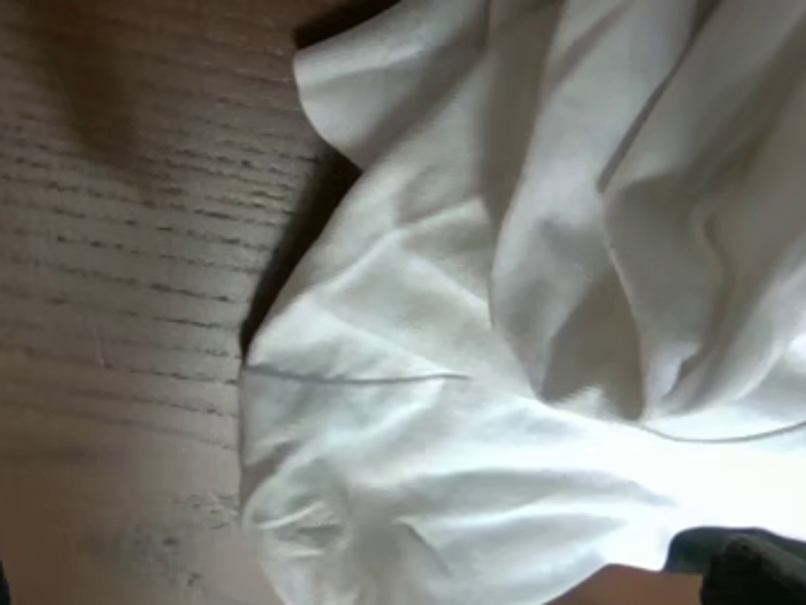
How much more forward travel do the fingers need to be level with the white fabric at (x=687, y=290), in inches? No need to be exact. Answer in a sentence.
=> Only counting the approach direction, the white fabric at (x=687, y=290) is forward of the fingertip plane by 1 in.
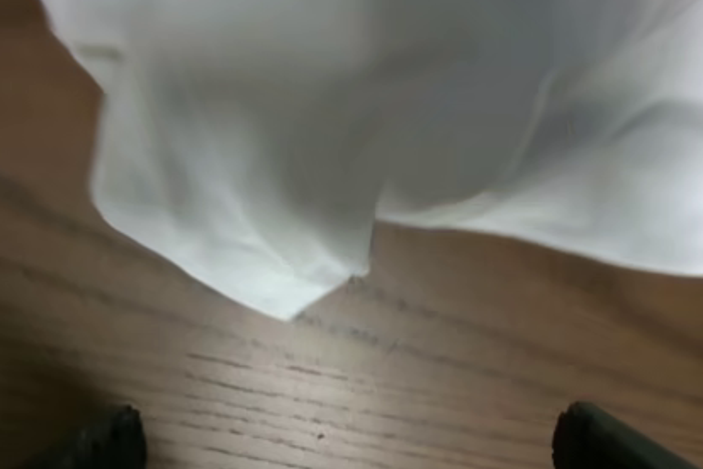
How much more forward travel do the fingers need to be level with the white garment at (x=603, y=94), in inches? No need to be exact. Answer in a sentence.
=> Only counting the approach direction, the white garment at (x=603, y=94) is forward of the fingertip plane by 3 in.
